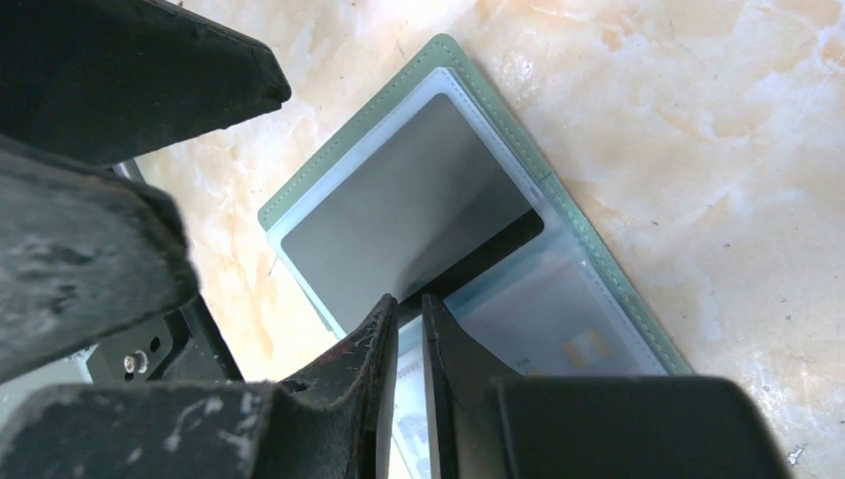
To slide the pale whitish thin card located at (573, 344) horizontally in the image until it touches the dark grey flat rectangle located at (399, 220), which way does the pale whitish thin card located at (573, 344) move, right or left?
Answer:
Left.
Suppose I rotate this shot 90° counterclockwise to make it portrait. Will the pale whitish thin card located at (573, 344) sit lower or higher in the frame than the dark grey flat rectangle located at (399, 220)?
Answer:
Higher.
